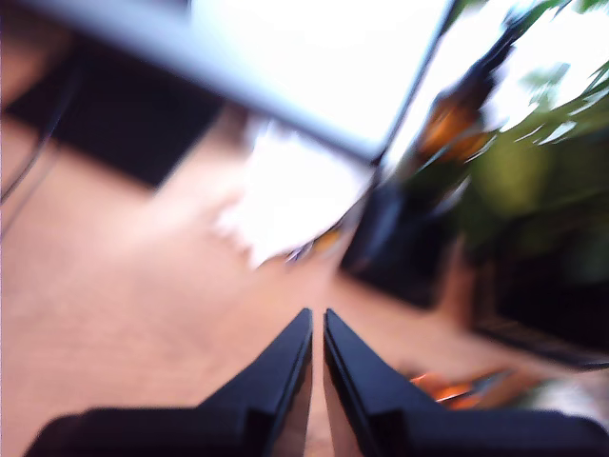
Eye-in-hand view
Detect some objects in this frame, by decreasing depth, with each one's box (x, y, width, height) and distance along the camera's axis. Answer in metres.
1. orange object: [313, 229, 28, 22], 0.415 m
2. white crumpled paper: [217, 119, 156, 149], 0.392 m
3. orange object: [418, 100, 70, 61], 0.364 m
4. orange object: [434, 384, 39, 19], 0.352 m
5. orange object: [447, 395, 34, 15], 0.351 m
6. silver computer monitor: [22, 0, 432, 161], 0.273 m
7. green leafy plant: [457, 64, 152, 219], 0.262 m

